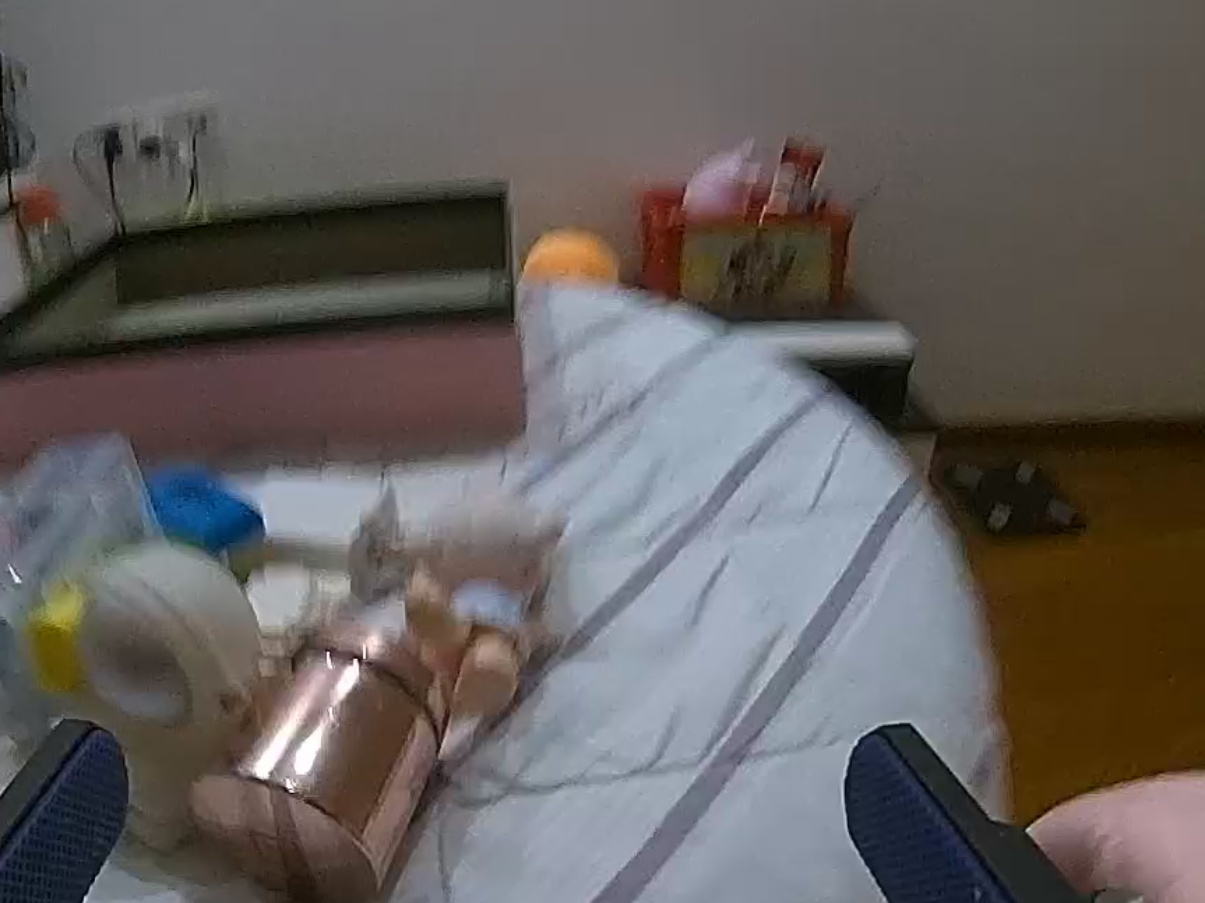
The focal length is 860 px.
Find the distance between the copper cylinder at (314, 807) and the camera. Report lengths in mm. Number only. 165
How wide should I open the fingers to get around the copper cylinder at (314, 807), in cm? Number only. 4.0
